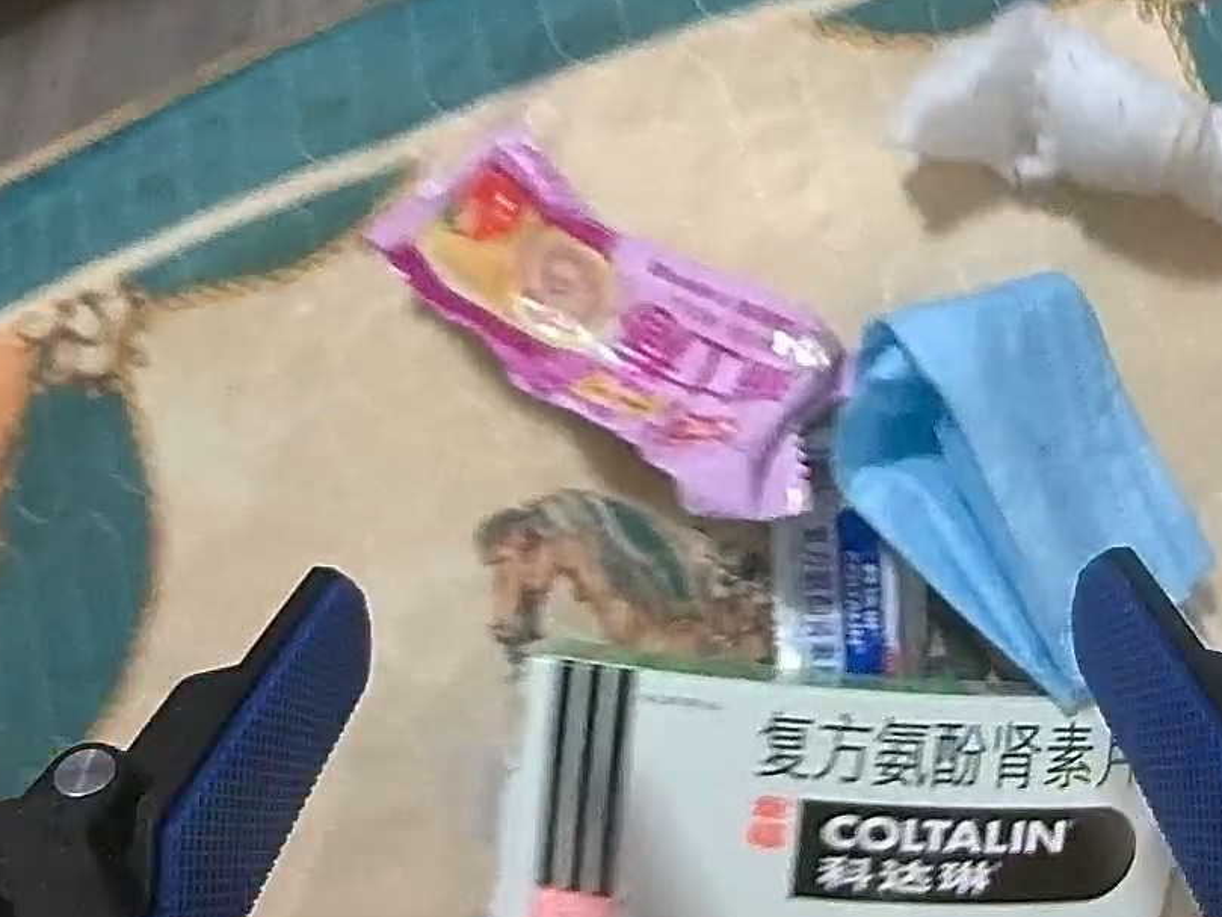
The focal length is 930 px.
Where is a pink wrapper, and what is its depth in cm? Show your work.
Pixel: (606, 325)
Endpoints: (559, 406), (668, 251)
Apparent size = √((668 - 559)² + (406 - 251)²) = 189 px
Real size ≈ 3.9 cm
Distance = focal length · real size / apparent size = 930 · 3.9 / 189 = 19.2 cm
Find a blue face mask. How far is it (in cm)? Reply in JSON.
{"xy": [1006, 470], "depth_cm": 15.5}
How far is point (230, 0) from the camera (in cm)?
58.2
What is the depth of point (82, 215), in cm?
23.1
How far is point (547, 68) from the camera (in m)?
0.231
